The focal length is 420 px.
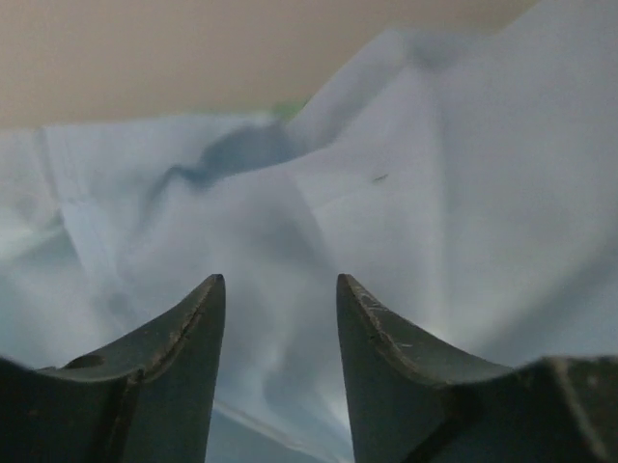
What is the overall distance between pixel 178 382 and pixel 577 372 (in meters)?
0.07

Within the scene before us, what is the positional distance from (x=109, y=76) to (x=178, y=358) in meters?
0.29

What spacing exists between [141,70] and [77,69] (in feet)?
0.15

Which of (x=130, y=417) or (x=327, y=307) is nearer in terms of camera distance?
(x=130, y=417)

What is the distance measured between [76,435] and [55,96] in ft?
1.03

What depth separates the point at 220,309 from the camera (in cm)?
13.5

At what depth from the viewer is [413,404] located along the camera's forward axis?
0.06m

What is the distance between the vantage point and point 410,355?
7.7 centimetres

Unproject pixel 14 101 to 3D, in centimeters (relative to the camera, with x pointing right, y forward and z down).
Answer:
(-20.8, 28.0, -9.2)

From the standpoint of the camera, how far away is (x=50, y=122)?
28.8 cm

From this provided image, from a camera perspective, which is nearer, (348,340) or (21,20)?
(348,340)

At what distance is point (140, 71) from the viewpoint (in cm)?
30.8

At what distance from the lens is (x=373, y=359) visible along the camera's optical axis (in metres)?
0.09

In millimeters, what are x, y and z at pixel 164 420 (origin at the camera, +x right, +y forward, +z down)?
(-26, 72, 34)

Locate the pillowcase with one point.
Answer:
(473,193)

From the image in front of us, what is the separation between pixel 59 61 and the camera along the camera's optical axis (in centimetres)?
29.2

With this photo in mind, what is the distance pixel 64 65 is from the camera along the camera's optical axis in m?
0.29

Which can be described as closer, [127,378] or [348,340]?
[127,378]
